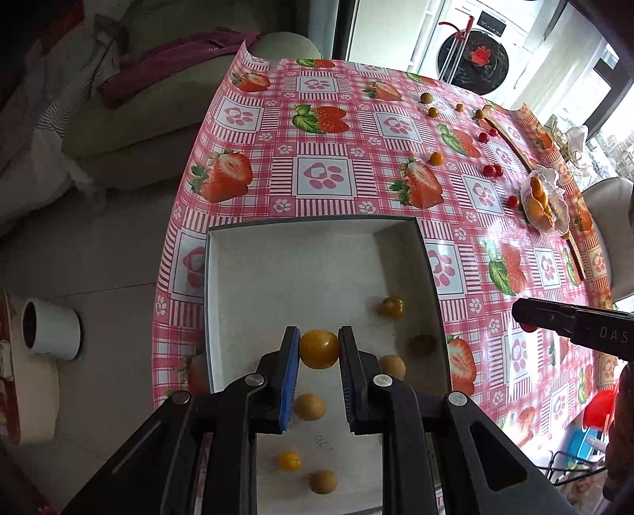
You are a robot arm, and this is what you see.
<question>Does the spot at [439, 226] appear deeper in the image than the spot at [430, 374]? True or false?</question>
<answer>true</answer>
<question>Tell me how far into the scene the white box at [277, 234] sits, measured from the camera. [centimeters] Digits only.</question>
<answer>24</answer>
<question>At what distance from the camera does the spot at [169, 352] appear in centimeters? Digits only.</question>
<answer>18</answer>
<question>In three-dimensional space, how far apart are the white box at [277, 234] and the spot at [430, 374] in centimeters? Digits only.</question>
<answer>21</answer>
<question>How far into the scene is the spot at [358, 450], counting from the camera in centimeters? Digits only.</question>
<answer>19</answer>
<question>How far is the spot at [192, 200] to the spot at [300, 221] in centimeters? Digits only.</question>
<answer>12</answer>
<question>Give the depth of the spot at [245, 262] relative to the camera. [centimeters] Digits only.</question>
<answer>24</answer>
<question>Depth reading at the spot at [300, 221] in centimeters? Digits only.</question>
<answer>23</answer>
